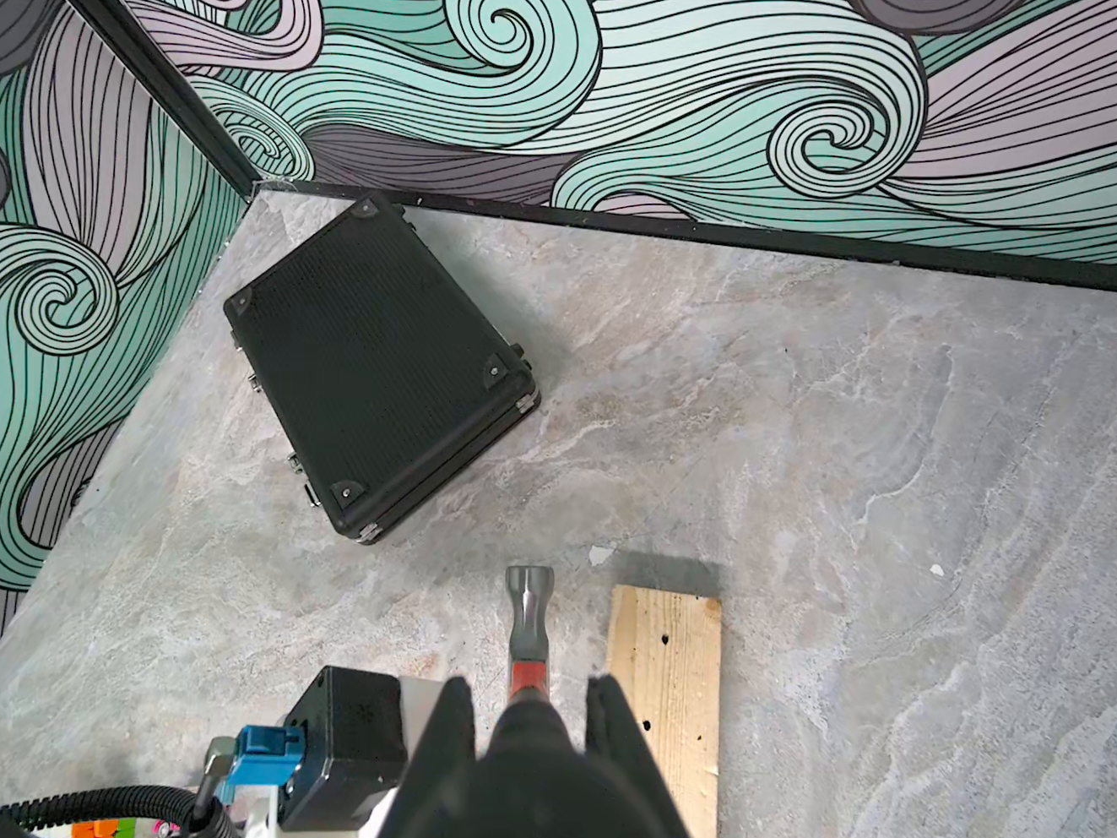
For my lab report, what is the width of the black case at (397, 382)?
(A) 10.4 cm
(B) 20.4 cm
(B) 20.4 cm

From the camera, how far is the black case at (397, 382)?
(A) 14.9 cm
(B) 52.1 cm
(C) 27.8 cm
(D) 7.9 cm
(B) 52.1 cm

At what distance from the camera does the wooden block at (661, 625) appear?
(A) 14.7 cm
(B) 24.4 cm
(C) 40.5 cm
(C) 40.5 cm

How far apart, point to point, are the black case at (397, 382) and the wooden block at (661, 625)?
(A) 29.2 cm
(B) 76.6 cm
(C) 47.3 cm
(A) 29.2 cm

